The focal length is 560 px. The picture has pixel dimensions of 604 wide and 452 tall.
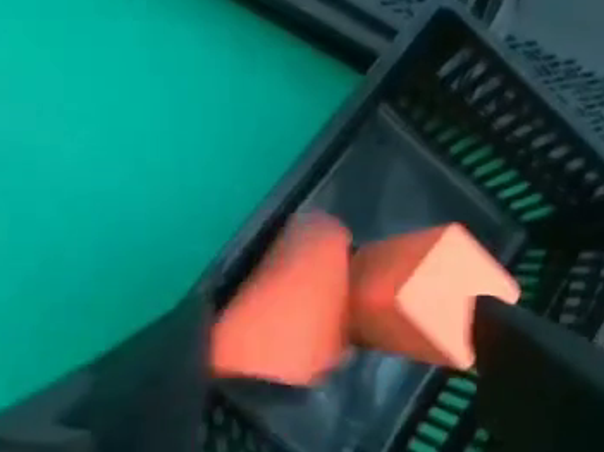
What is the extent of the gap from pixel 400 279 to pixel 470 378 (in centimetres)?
7.7

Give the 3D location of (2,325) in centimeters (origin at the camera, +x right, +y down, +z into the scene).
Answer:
(-9.5, 3.2, 17.3)

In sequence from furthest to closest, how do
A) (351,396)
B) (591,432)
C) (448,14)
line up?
(351,396), (448,14), (591,432)

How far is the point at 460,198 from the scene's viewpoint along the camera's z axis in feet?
0.74

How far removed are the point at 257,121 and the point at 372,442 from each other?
0.12m

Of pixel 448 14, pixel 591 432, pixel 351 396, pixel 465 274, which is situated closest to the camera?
pixel 591 432

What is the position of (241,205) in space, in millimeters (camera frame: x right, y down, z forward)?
(-22, -7, 201)

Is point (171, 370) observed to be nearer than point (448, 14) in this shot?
Yes

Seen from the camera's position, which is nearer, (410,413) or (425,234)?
(425,234)

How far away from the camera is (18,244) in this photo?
177mm

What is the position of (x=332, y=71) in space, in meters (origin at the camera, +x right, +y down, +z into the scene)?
(0.012, -0.061, 0.219)

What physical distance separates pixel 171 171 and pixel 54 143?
4.0 cm

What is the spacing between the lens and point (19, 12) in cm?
18.6

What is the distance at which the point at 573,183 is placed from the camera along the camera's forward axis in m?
0.20

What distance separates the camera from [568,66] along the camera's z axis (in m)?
0.64

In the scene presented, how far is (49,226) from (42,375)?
0.158 ft

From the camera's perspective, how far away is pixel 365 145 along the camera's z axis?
21.6 centimetres

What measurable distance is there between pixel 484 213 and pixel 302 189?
9.2 cm

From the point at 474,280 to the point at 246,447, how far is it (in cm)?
8.1

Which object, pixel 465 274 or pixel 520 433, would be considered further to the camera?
pixel 465 274

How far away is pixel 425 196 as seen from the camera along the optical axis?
0.730 ft

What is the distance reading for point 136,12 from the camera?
19.9cm

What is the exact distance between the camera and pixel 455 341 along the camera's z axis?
0.15m
